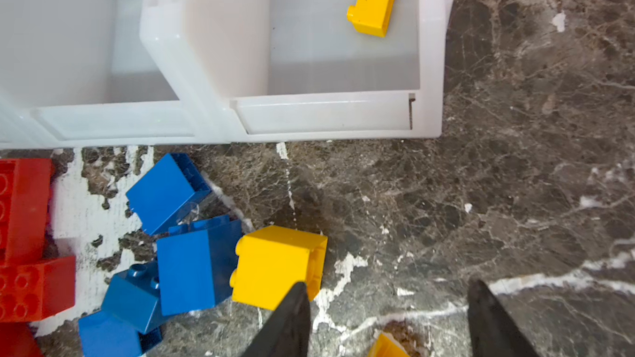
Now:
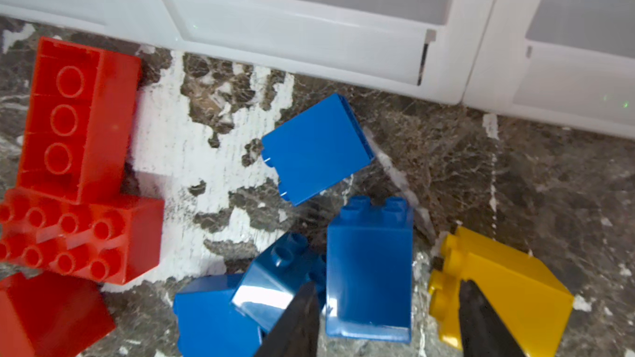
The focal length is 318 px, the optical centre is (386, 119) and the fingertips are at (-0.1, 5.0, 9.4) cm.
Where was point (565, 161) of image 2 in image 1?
[332, 163]
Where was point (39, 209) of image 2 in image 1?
out of view
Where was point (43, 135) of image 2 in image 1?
out of view
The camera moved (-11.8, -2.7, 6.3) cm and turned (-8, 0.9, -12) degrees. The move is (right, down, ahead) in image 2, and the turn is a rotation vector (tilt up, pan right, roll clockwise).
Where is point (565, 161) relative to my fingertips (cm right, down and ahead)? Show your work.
Match in image 1: (332, 163)
Lens distortion: small
Corrected for the turn = (332, 163) rotated by (8, -0.9, 12) degrees = (324, 106)
Disparity in x = 324 - 565 = -241 px
Pixels from centre = 324 - 386 = -62 px
Depth = (focal length * move right - pixels from centre * move ahead) / disparity = (318 * (-11.8) - (-62) * 6.3) / (-241) = (-3752.4 - (-390.6)) / (-241) = -3361.8 / (-241) = 13.9 cm
Right of the camera = (x - centre x) * depth / focal length = (565 - 386) * 13.9 / 318 = 7.8 cm
Down from the camera = (y - centre y) * depth / focal length = (161 - 119) * 13.9 / 318 = 1.8 cm
From the fingertips = (right, down, depth) - fingertips = (7.8, 1.8, 13.9) - (-0.1, 5.0, 9.4) = (7.9, -3.2, 4.5) cm
Between the fingers? no
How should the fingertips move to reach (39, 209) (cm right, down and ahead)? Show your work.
Match in image 1: out of view, so can't triangulate
Depth by eye ≈ 13.8 cm
Right of the camera ≈ -15.2 cm
Down from the camera ≈ 3.7 cm
From the fingertips = (right, down, depth) - fingertips = (-15.2, 3.7, 13.8) - (-0.1, 5.0, 9.4) = (-15.1, -1.3, 4.4) cm
Between the fingers? no
